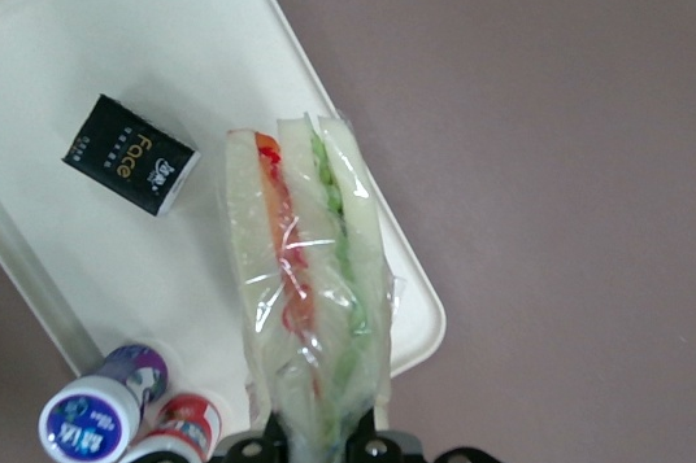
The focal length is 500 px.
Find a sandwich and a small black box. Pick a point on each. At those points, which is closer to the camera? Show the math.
Sandwich: pixel (310, 285), depth ≈ 13.7 cm
Small black box: pixel (131, 171), depth ≈ 33.9 cm
Compare the depths: 13.7 < 33.9
Answer: sandwich
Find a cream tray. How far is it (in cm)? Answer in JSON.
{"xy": [135, 51], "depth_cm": 35.8}
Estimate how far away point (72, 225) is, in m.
0.370
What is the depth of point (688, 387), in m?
0.419
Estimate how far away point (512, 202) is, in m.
0.389
